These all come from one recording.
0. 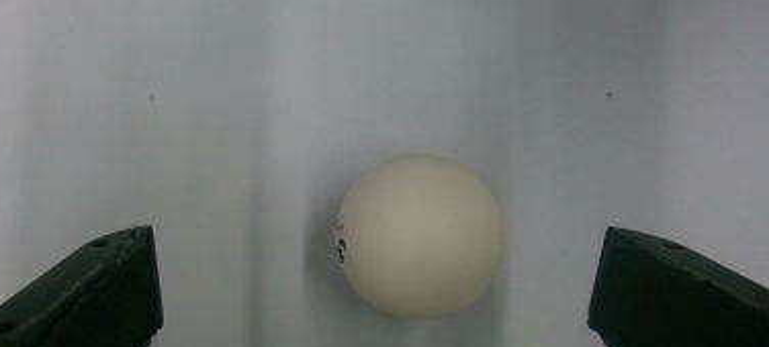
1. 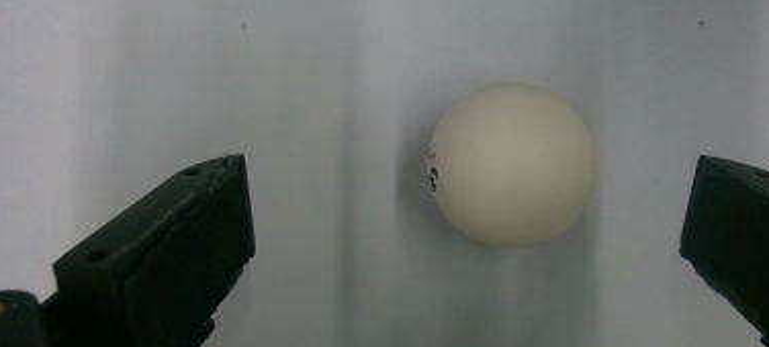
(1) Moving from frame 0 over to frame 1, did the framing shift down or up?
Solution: down
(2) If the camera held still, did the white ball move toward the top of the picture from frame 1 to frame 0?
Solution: no
